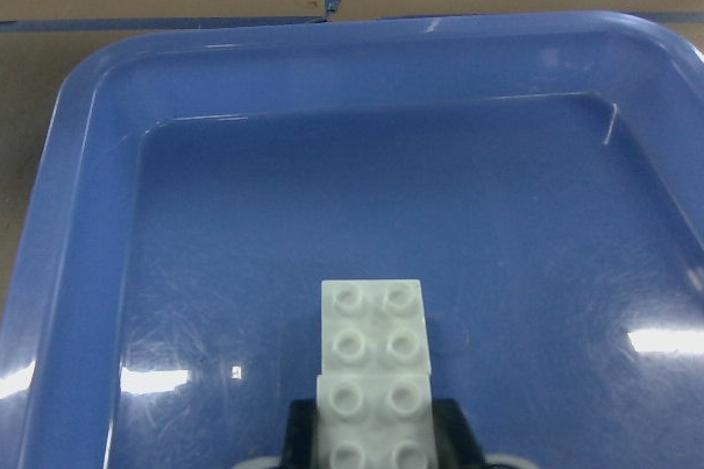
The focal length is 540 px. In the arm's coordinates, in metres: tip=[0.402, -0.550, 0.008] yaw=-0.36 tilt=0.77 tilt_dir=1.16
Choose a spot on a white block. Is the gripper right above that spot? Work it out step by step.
White block: pixel (374, 334)
Going straight down, the gripper lands at: (373, 433)
Error right in the picture ~ 0.000 m
Error up in the picture ~ 0.025 m
Picture right, in the arm's axes = (cos(yaw), sin(yaw)) = (cos(-0.36), sin(-0.36)) = (0.936, -0.352)
Picture up, in the arm's axes = (-sin(yaw), cos(yaw)) = (0.352, 0.936)
Move = error right * picture right + error up * picture up = 0.000 * (0.936, -0.352) + 0.025 * (0.352, 0.936) = (0.009, 0.023) m
Goal = tip + move = (0.402, -0.550) + (0.009, 0.023) = (0.411, -0.527) m
Distance to move = sqrt(0.009**2 + 0.023**2) = 0.025 m
Lined up (within 0.02 m)? 0.025 >= 0.02, so no
